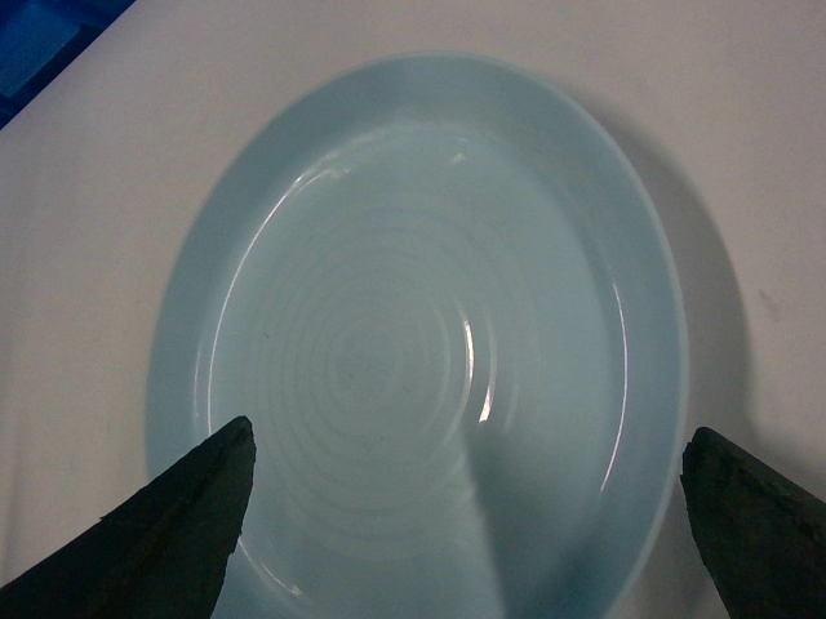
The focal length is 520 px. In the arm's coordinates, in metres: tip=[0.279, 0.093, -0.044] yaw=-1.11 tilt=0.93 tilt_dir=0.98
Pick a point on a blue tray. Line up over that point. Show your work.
Blue tray: pixel (413, 334)
Spot straight below the gripper: (530, 441)
Error right in the picture ≈ -0.033 m
Error up in the picture ≈ 0.030 m
Picture right, in the arm's axes = (cos(yaw), sin(yaw)) = (cos(-1.11), sin(-1.11)) = (0.445, -0.896)
Picture up, in the arm's axes = (-sin(yaw), cos(yaw)) = (0.896, 0.445)
Move = error right × picture right + error up × picture up = -0.033 × (0.445, -0.896) + 0.030 × (0.896, 0.445) = (0.012, 0.043) m
Target = tip + move = (0.279, 0.093) + (0.012, 0.043) = (0.291, 0.136) m
Distance to move = √(0.012² + 0.043²) = 0.045 m
Lined up before the move (within 0.02 m)? 0.045 ≥ 0.02, so no
